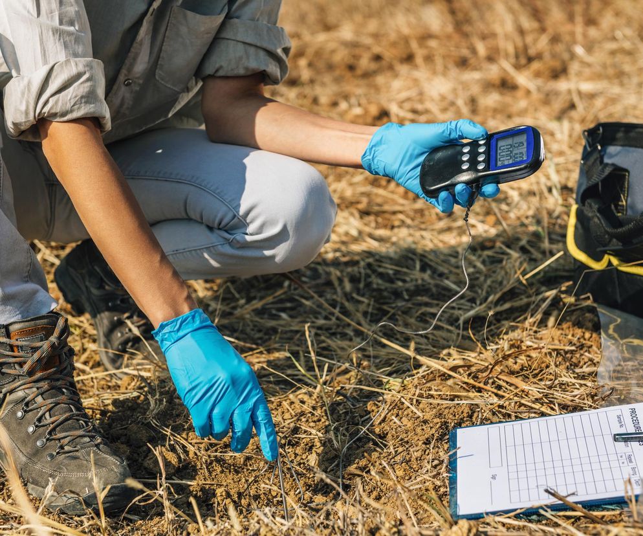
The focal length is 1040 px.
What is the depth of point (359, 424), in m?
1.273
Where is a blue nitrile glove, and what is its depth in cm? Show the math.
Position in the image: (216, 382)
Endpoints: (171, 320), (270, 460)
Apparent span = sqrt((270 - 171)^2 + (460 - 320)^2) = 171 px
Real span: about 19.0 cm
Distance from the camera = focal length * real span / apparent span = 1040 * 19.0 / 171 = 115.6 cm
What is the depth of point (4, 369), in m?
1.188
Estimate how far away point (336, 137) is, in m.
1.327
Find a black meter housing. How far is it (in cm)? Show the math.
Position in the image: (483, 160)
Endpoints: (420, 177), (543, 145)
Apparent span = sqrt((543 - 420)^2 + (177 - 145)^2) = 127 px
Real span: about 15.0 cm
Distance from the camera = focal length * real span / apparent span = 1040 * 15.0 / 127 = 122.8 cm
